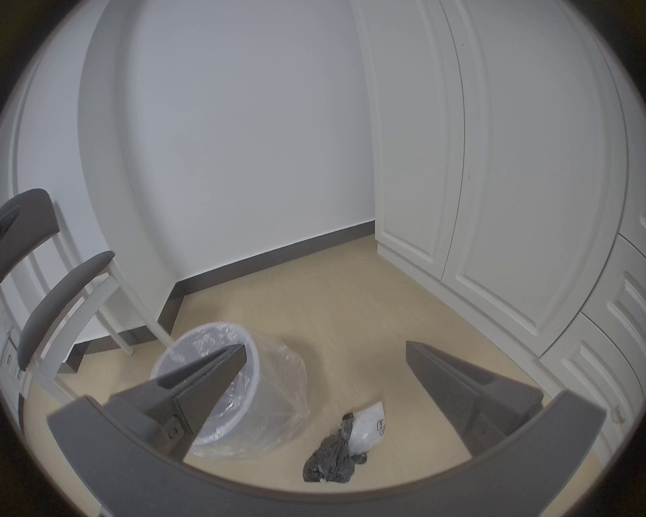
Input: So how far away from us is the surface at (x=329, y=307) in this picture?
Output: 63.6 centimeters
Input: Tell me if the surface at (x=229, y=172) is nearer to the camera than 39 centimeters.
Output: No
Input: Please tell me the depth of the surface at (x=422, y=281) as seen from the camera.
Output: 64.6 centimeters
